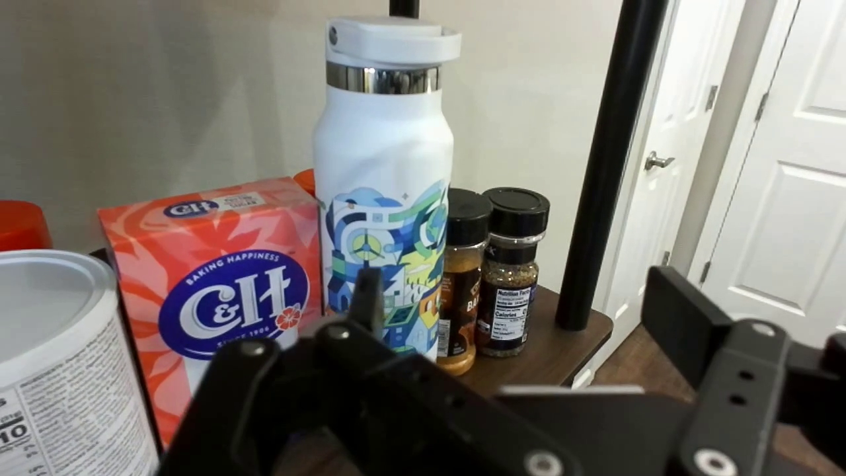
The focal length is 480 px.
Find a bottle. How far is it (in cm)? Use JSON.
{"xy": [521, 205], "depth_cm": 35.8}
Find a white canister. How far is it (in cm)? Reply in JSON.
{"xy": [383, 134], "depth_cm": 23.2}
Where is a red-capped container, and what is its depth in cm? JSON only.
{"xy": [24, 233], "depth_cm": 25.6}
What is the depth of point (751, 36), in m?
1.936
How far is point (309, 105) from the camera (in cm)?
59.6
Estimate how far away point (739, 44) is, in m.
1.972
